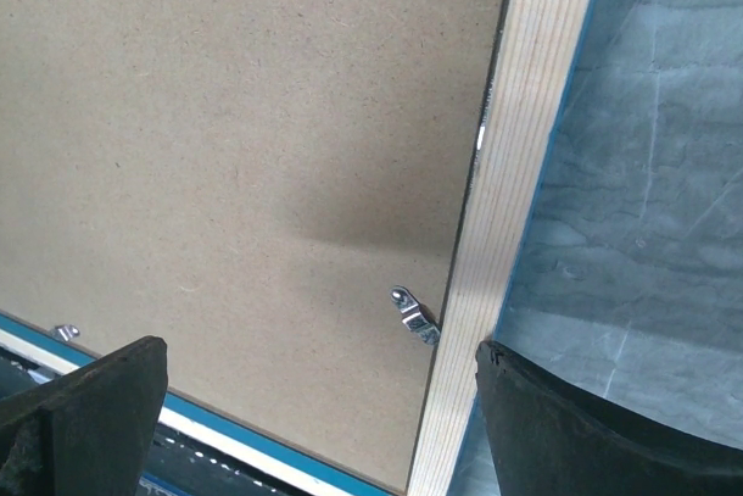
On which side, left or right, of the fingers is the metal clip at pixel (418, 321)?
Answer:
Right, no doubt.
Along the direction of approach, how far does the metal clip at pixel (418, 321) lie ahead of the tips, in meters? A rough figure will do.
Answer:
Still 0.02 m.
